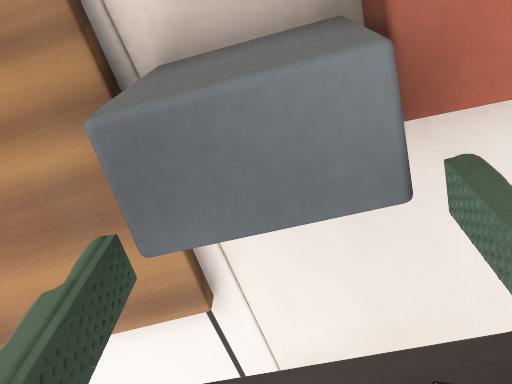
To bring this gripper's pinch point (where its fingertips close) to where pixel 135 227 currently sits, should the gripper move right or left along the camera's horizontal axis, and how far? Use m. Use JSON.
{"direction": "left", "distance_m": 0.045}

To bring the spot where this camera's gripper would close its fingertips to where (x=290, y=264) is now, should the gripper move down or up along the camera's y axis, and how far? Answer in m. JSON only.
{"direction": "down", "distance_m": 0.030}

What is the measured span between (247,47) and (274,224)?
3.03 inches

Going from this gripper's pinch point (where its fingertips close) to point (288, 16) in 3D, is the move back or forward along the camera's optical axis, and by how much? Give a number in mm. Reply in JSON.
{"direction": "forward", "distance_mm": 43}

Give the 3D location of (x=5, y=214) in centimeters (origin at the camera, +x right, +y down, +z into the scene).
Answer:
(-12.7, 1.1, 22.7)

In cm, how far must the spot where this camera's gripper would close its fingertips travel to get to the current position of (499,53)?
9.5

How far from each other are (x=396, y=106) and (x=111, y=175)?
3.29 inches

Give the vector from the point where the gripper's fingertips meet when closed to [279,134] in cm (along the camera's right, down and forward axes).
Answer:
(-0.1, -2.7, -2.7)

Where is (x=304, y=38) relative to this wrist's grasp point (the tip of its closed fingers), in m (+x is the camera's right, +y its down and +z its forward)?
(0.009, -0.063, 0.002)

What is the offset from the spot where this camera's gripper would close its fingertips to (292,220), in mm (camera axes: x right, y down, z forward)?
(3, -2, -16)

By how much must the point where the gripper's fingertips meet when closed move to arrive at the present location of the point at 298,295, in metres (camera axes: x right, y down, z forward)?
(0.017, 0.050, 0.107)

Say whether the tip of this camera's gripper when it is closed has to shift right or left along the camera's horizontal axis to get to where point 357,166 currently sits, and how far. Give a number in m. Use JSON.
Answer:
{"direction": "right", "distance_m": 0.021}

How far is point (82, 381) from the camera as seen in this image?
117 millimetres

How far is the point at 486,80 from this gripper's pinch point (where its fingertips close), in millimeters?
88

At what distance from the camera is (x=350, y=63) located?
0.116 m

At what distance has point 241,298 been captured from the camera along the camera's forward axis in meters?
0.262

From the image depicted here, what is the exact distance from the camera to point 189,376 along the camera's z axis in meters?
0.290

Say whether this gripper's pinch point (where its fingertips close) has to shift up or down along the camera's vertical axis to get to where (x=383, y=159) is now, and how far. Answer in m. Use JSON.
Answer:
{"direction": "up", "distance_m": 0.020}

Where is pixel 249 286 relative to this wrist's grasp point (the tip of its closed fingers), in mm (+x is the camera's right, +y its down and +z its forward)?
(-11, 44, 106)

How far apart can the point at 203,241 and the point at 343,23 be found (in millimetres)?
94
